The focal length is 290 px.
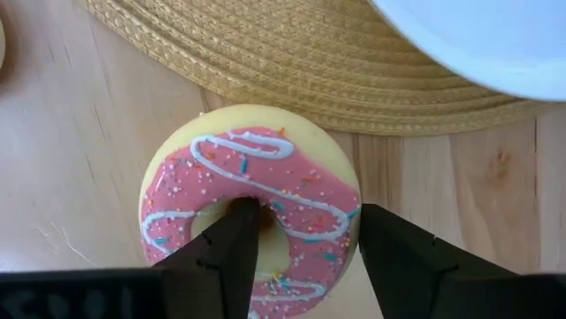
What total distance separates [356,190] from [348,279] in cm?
7.0

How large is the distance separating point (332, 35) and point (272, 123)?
50 mm

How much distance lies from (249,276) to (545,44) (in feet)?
0.42

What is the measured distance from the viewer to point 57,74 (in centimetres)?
10.9

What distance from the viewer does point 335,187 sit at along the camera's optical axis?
0.09 m

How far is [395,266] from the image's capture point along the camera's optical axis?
0.08 m

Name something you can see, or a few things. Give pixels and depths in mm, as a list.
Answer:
- pink donut (305, 204): 92 mm
- straw mat (292, 61): 114 mm

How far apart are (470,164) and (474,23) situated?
0.07 meters

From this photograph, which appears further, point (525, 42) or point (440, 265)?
point (525, 42)

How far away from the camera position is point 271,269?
100 mm

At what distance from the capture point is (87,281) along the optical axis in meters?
0.03

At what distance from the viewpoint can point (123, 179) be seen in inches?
4.77

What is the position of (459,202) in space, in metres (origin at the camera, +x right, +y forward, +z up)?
(0.084, 0.137, -0.019)

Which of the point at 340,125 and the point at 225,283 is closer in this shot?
the point at 225,283

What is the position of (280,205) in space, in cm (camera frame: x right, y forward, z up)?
(-0.1, 9.2, -1.4)

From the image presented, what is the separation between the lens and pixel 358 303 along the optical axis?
5.79 inches

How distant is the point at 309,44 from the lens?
114 mm

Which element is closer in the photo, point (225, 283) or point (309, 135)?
point (225, 283)
